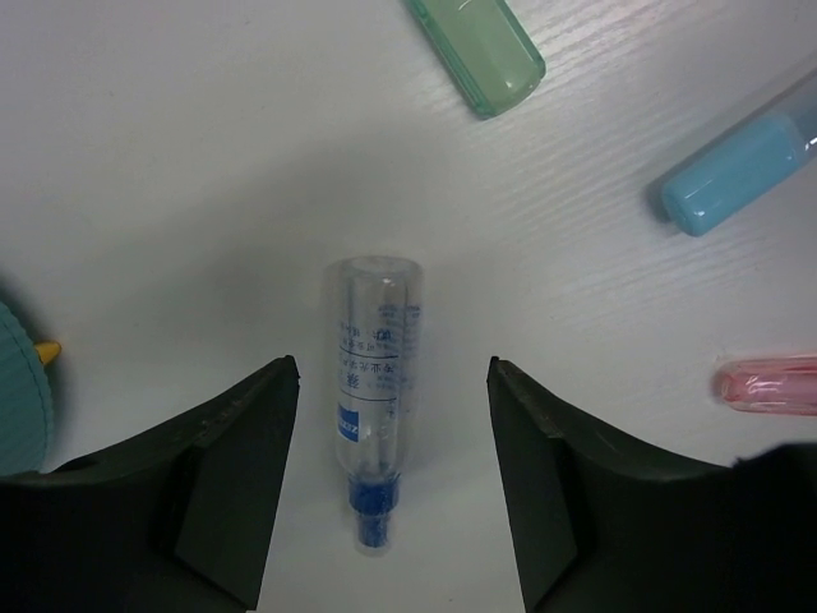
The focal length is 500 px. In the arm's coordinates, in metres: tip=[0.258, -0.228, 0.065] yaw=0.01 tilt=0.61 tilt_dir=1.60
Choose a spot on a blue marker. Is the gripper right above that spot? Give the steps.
Blue marker: pixel (775, 143)
Where the gripper would land: (395, 333)
Gap right in the picture ~ 0.131 m
Gap up in the picture ~ 0.066 m
Picture right, in the arm's axes = (cos(yaw), sin(yaw)) = (cos(0.01), sin(0.01)) = (1.000, 0.010)
Picture up, in the arm's axes = (-sin(yaw), cos(yaw)) = (-0.010, 1.000)
Move = gap right * picture right + gap up * picture up = 0.131 * (1.000, 0.010) + 0.066 * (-0.010, 1.000) = (0.130, 0.067) m
Target = tip + move = (0.258, -0.228) + (0.130, 0.067) = (0.388, -0.161) m
Distance to move = sqrt(0.130**2 + 0.067**2) = 0.146 m
Lined up (within 0.02 m)? 0.146 >= 0.02, so no
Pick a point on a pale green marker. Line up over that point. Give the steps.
Pale green marker: pixel (494, 63)
Where the gripper would land: (395, 333)
Gap right in the picture ~ 0.034 m
Gap up in the picture ~ 0.093 m
Picture right, in the arm's axes = (cos(yaw), sin(yaw)) = (cos(0.01), sin(0.01)) = (1.000, 0.010)
Picture up, in the arm's axes = (-sin(yaw), cos(yaw)) = (-0.010, 1.000)
Move = gap right * picture right + gap up * picture up = 0.034 * (1.000, 0.010) + 0.093 * (-0.010, 1.000) = (0.033, 0.093) m
Target = tip + move = (0.258, -0.228) + (0.033, 0.093) = (0.291, -0.135) m
Distance to move = sqrt(0.033**2 + 0.093**2) = 0.099 m
Lined up before the move (within 0.02 m)? 0.099 >= 0.02, so no
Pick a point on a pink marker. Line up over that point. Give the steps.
Pink marker: pixel (756, 386)
Where the gripper would land: (395, 333)
Gap right in the picture ~ 0.152 m
Gap up in the picture ~ -0.032 m
Picture right, in the arm's axes = (cos(yaw), sin(yaw)) = (cos(0.01), sin(0.01)) = (1.000, 0.010)
Picture up, in the arm's axes = (-sin(yaw), cos(yaw)) = (-0.010, 1.000)
Move = gap right * picture right + gap up * picture up = 0.152 * (1.000, 0.010) + (-0.032) * (-0.010, 1.000) = (0.152, -0.030) m
Target = tip + move = (0.258, -0.228) + (0.152, -0.030) = (0.410, -0.258) m
Distance to move = sqrt(0.152**2 + (-0.030)**2) = 0.155 m
Lined up before the move (within 0.02 m)? 0.155 >= 0.02, so no
